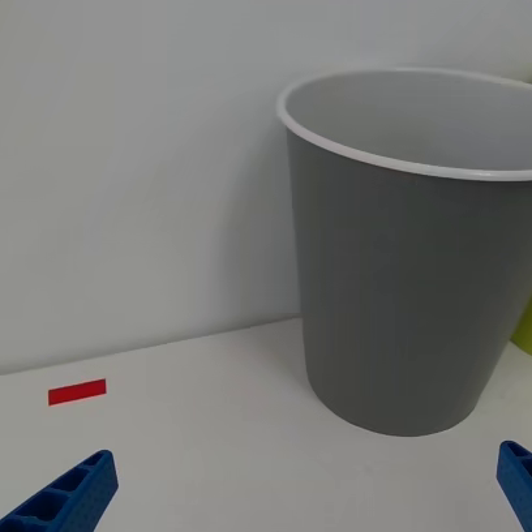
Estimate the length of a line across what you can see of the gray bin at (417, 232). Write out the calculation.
Real size ≈ 24.8 cm
Edges: (442, 70), (478, 395)
Size in the image = √((478 − 442)² + (395 − 70)²) = 327 px
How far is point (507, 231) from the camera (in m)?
0.27
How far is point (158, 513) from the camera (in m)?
0.34
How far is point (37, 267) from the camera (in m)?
0.40
